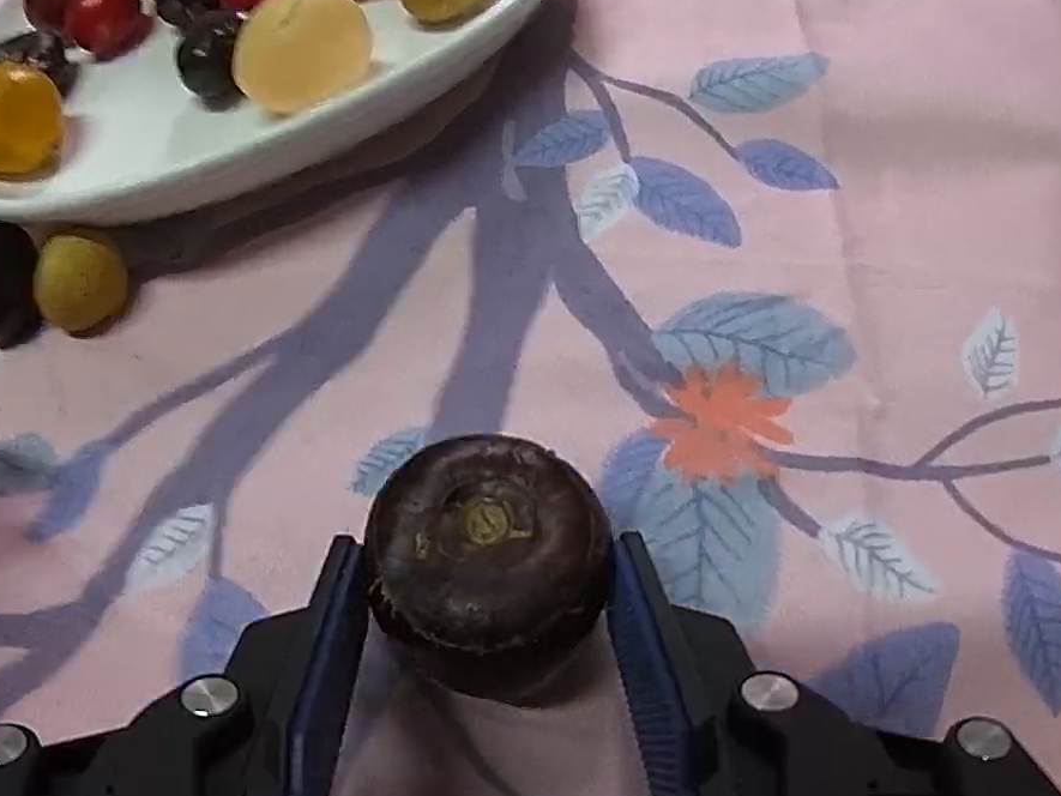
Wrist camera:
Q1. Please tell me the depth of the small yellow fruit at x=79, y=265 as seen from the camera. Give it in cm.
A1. 16.5 cm

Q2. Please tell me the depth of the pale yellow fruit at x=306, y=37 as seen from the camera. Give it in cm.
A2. 17.3 cm

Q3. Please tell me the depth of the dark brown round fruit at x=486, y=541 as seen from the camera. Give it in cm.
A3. 11.1 cm

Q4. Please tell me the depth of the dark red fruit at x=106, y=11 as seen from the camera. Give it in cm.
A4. 22.7 cm

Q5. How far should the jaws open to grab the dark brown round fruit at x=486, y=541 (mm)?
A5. 41 mm

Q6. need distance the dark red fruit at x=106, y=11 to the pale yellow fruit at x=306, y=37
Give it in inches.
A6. 4.8 in

